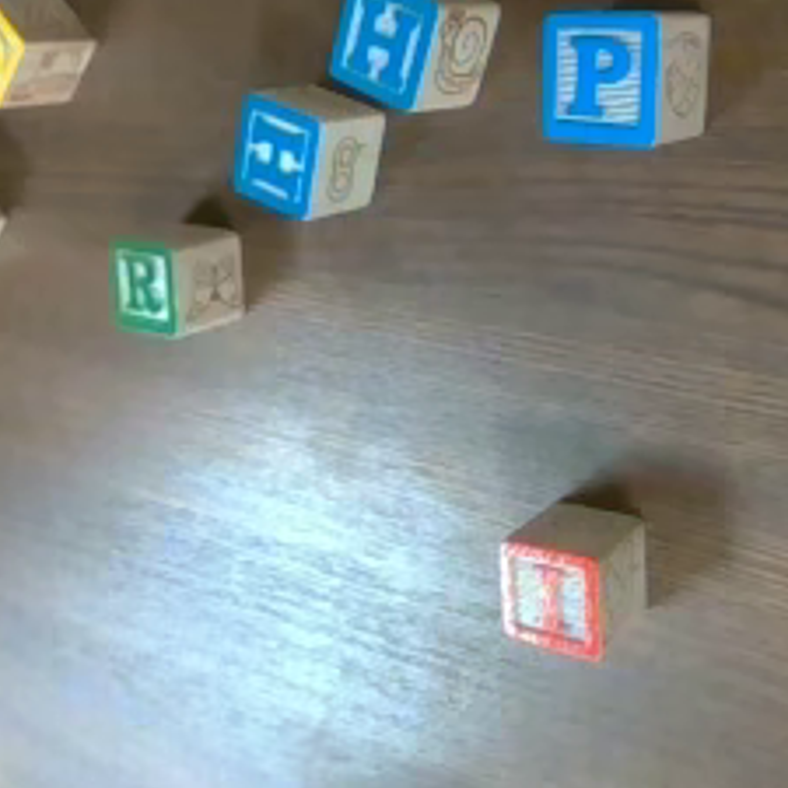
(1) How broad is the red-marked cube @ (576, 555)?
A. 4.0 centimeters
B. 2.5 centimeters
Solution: A
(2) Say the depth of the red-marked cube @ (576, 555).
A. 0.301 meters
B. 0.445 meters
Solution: A
